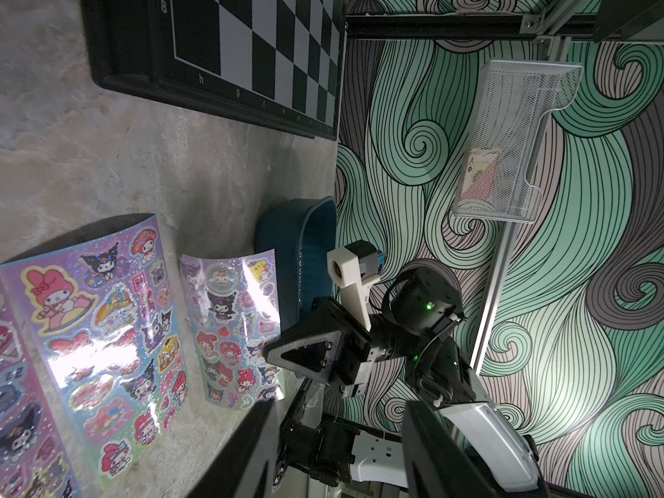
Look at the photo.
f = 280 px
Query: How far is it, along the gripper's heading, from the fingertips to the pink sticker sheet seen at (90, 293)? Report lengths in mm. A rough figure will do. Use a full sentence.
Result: The axial distance from the jaws to the pink sticker sheet seen at (90, 293) is 80 mm.
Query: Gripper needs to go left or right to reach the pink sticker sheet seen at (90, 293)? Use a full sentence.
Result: Relative to my fingers, the pink sticker sheet seen at (90, 293) is on my left.
